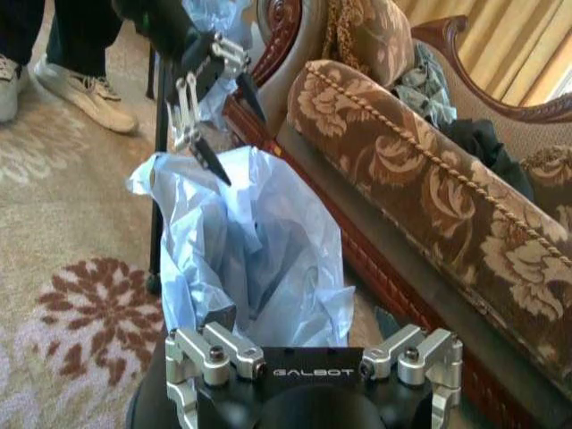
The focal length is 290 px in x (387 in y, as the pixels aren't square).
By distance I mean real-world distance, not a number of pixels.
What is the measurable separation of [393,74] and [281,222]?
101.8 centimetres

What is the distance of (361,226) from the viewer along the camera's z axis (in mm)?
922

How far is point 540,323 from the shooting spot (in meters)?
0.630

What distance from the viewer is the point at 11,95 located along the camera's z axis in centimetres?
66.6

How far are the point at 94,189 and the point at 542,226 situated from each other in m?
1.044

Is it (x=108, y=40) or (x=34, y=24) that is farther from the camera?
(x=108, y=40)

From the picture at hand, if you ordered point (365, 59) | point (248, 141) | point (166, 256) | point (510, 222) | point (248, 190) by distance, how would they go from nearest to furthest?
point (166, 256) < point (248, 190) < point (510, 222) < point (365, 59) < point (248, 141)

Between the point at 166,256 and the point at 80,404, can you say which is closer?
the point at 166,256

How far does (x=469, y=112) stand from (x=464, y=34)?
2.572ft

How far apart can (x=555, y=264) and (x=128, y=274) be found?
0.904m

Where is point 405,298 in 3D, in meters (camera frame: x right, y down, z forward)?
(0.343, 0.172, 0.853)

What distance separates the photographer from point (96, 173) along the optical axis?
0.721 m

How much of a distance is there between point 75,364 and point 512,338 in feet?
2.821

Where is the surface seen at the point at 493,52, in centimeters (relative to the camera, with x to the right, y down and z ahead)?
(133.3, -81.9, 187.4)

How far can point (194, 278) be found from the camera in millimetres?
277

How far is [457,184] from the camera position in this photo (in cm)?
71.8

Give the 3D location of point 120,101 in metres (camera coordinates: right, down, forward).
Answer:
(-0.522, -0.275, 0.893)

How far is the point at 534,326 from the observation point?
63.4 centimetres

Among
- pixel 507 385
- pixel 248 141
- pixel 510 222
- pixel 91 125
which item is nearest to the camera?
pixel 510 222

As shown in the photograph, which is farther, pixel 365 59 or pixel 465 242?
pixel 365 59

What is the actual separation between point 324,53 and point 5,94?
874 mm

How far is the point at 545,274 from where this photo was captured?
2.071 ft

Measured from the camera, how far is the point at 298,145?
102.3cm
